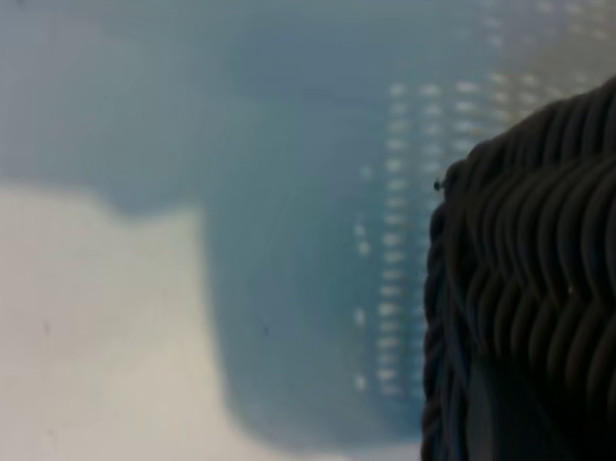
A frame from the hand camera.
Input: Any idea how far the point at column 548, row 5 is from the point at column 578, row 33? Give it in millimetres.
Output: Straight line: 11 mm.
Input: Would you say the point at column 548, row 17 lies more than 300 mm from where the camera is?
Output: no
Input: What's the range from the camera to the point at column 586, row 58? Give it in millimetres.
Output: Roughly 124 mm.
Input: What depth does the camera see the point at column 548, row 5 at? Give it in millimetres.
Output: Maybe 118 mm.
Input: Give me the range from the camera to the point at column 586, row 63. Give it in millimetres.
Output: The camera is 124 mm from the point at column 586, row 63.
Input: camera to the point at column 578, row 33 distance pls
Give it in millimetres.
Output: The depth is 123 mm.
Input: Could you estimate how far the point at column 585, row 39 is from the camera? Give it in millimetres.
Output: Looks like 124 mm.
